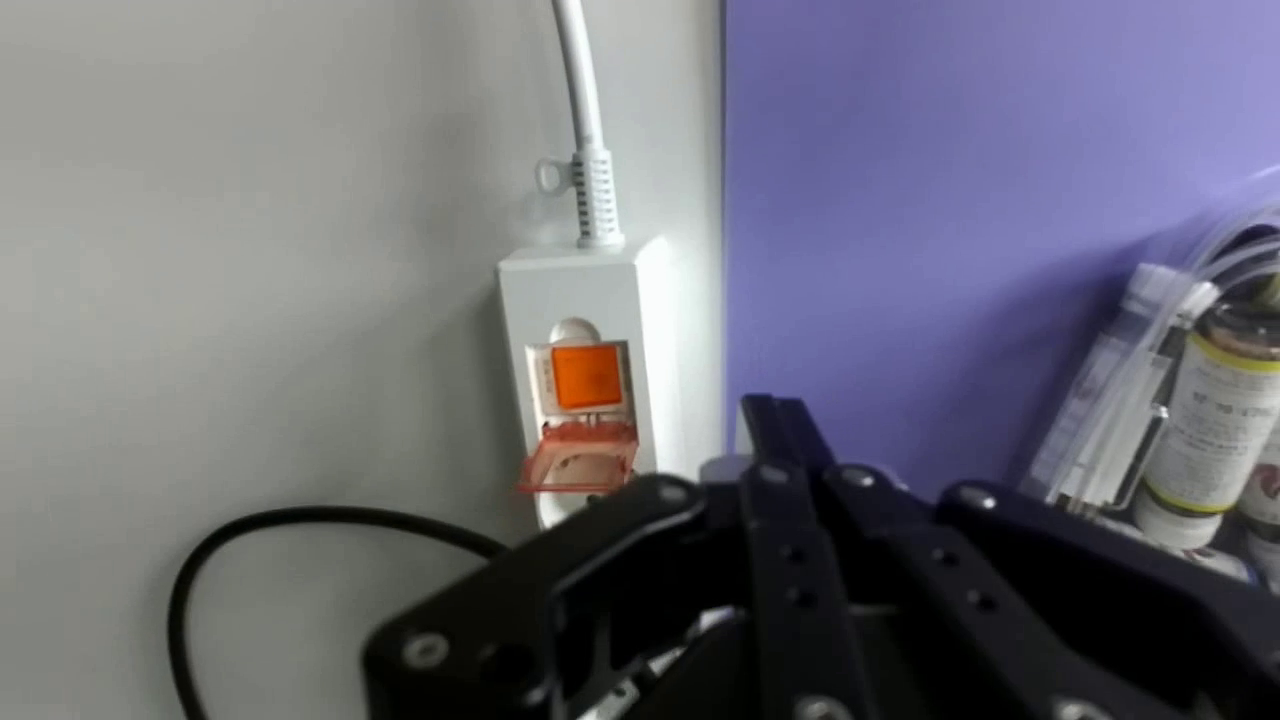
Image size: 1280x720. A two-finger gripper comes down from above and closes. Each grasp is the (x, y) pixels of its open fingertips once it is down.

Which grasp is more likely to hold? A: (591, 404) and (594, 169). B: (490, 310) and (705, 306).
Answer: B

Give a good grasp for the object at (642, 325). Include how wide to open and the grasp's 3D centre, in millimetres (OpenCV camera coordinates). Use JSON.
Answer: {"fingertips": [[501, 325], [694, 313]], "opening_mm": 71, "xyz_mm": [-17, -16, 260]}

